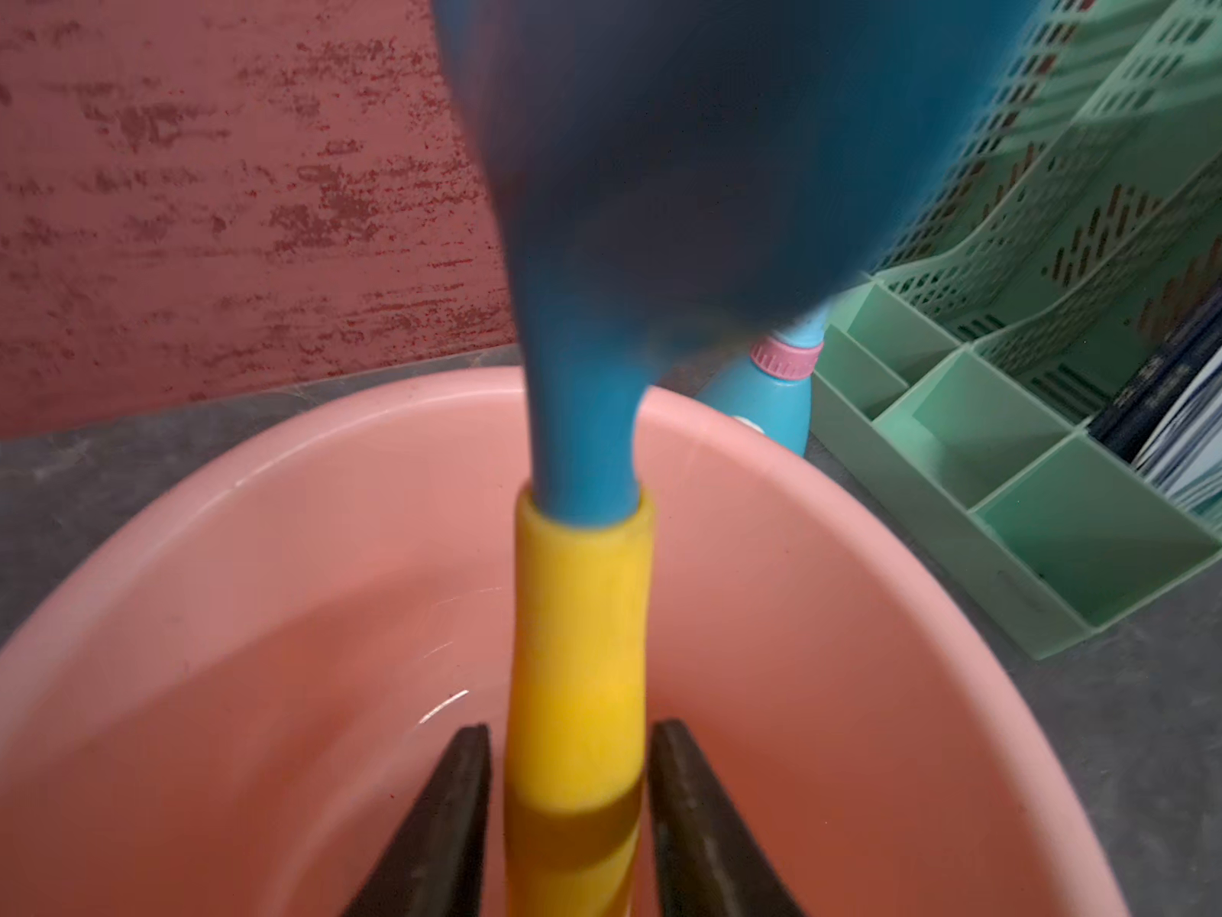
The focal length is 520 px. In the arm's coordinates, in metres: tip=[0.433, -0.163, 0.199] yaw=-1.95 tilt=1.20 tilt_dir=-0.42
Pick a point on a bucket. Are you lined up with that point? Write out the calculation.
Bucket: pixel (185, 753)
Where the gripper would land if it went straight down: (569, 746)
Offset right in the image ~ -0.093 m
Offset up in the image ~ 0.008 m
Image right, in the arm's axes = (cos(yaw), sin(yaw)) = (cos(-1.95), sin(-1.95)) = (-0.370, -0.929)
Image up, in the arm's axes = (-sin(yaw), cos(yaw)) = (0.929, -0.370)
Move = offset right * image right + offset up * image up = -0.093 * (-0.370, -0.929) + 0.008 * (0.929, -0.370) = (0.042, 0.083) m
New position = tip + move = (0.433, -0.163) + (0.042, 0.083) = (0.475, -0.080) m
Distance to move = sqrt(0.042**2 + 0.083**2) = 0.093 m
Lined up (within 0.02 m)? 0.093 >= 0.02, so no
